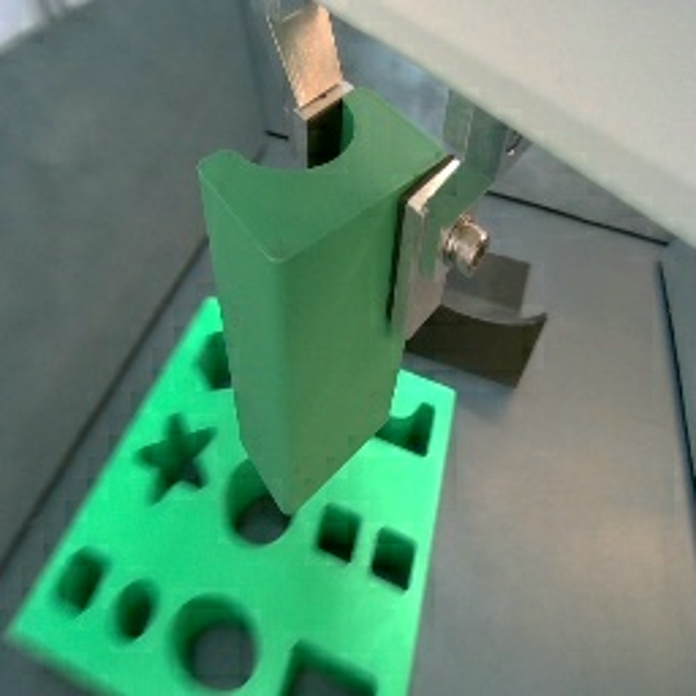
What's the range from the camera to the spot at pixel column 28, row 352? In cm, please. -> 32.9
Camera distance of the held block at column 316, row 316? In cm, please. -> 12.0
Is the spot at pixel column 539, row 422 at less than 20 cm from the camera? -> No
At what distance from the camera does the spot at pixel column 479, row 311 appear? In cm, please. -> 46.2
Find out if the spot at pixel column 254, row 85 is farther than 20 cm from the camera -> Yes
